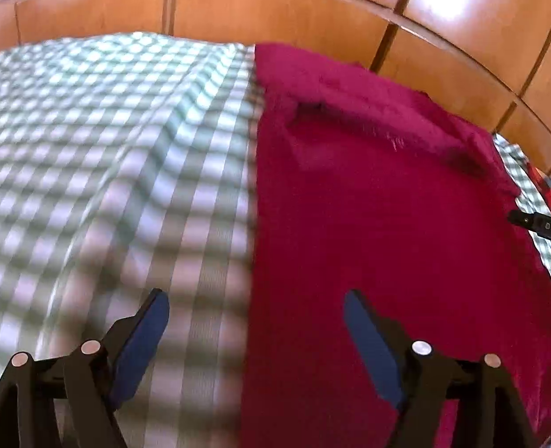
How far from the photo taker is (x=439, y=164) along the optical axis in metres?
0.279

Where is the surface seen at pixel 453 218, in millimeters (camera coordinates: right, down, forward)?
(180, -6, 231)

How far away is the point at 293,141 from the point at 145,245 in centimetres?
14.4

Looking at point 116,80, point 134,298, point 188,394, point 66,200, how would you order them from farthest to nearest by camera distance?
1. point 116,80
2. point 66,200
3. point 134,298
4. point 188,394

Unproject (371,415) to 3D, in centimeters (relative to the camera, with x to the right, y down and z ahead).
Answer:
(5.4, 10.3, 11.4)

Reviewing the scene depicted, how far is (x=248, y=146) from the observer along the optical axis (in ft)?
0.735

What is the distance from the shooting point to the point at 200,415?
0.101 m

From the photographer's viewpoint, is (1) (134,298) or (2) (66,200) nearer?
(1) (134,298)

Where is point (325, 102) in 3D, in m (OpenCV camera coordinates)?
(0.052, -0.121, 0.251)

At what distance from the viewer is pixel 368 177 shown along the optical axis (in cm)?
22.1

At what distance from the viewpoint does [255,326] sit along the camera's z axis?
0.134m

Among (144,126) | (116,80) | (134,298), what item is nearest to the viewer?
(134,298)

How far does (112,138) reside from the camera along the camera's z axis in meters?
0.202

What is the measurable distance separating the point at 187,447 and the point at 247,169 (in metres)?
0.188

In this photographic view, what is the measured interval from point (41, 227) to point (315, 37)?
50.5 cm

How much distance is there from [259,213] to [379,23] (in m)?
0.466

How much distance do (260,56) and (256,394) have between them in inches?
13.82

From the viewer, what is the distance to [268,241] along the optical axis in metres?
0.165

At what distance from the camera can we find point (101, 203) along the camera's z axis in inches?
5.37

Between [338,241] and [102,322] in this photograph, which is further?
[338,241]

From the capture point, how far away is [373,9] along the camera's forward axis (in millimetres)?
357

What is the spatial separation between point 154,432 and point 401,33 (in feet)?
2.043

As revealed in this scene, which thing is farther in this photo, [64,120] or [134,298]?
[64,120]
